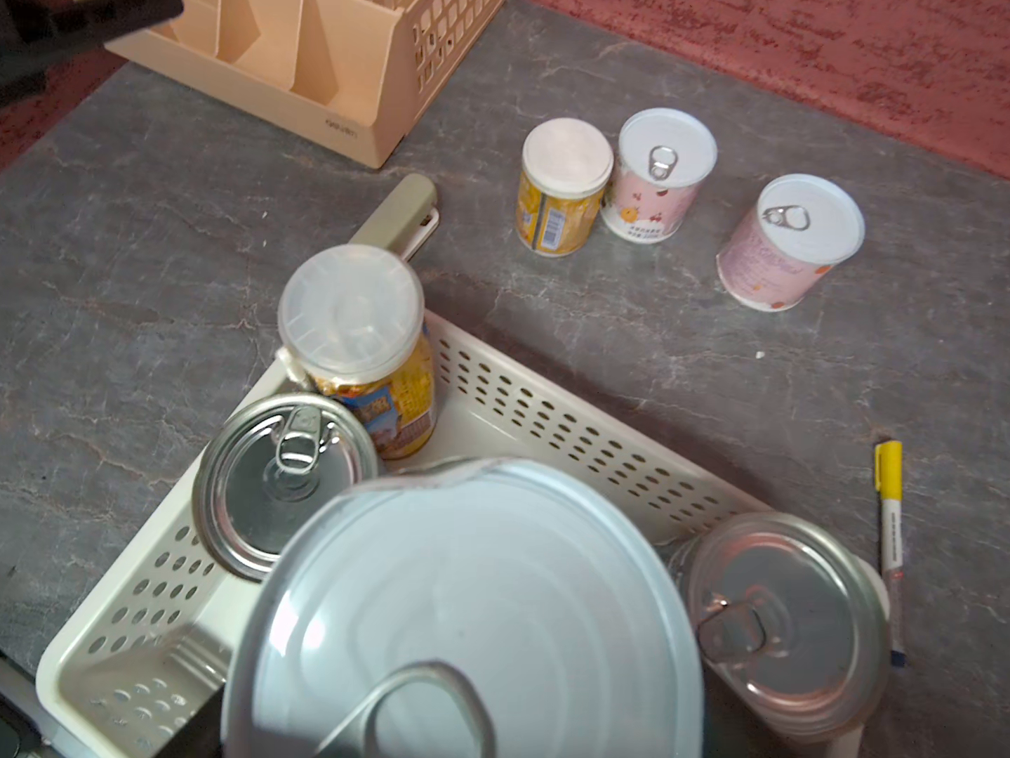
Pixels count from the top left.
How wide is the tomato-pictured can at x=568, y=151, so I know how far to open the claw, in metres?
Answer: 0.059 metres.
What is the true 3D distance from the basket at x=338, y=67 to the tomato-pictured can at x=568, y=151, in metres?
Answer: 0.241 metres.
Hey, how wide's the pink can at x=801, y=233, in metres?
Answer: 0.066 metres.
